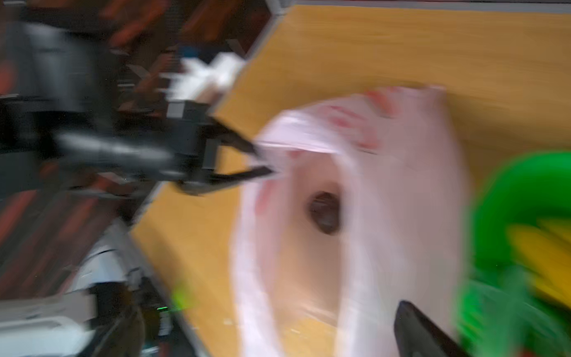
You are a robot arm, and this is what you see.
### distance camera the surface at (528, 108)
0.401 meters

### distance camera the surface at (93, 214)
0.651 meters

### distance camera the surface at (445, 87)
0.462 meters

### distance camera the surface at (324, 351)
0.392 meters

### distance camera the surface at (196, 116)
0.228 meters

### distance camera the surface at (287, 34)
0.693 meters

